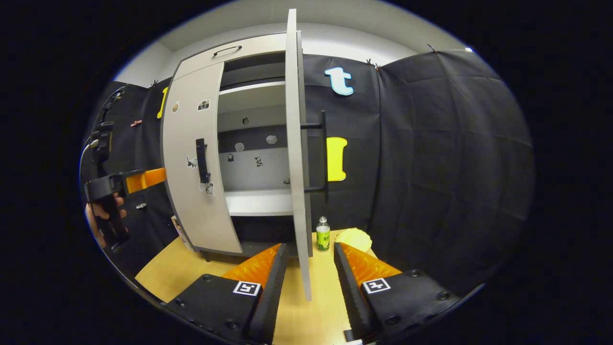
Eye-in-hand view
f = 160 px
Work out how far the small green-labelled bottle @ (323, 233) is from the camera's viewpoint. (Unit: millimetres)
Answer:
566 millimetres
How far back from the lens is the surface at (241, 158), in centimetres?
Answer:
66 centimetres
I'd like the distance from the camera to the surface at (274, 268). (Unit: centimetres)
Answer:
8 centimetres
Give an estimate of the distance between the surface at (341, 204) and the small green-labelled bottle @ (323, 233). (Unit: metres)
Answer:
0.35 metres
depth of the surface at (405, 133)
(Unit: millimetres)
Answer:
788 millimetres
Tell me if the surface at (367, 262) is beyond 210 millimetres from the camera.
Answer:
No
